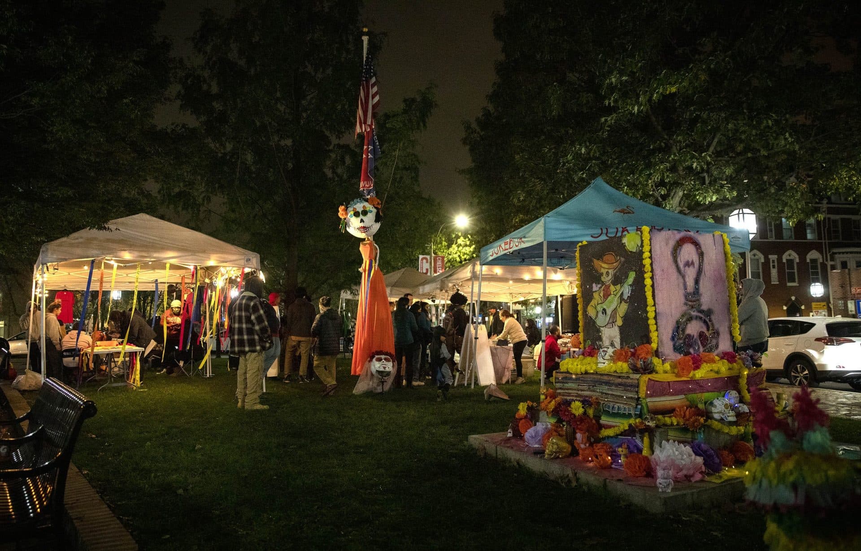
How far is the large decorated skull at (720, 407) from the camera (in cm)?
543.4
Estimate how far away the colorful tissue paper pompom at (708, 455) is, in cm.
507.4
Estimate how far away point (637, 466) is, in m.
4.996
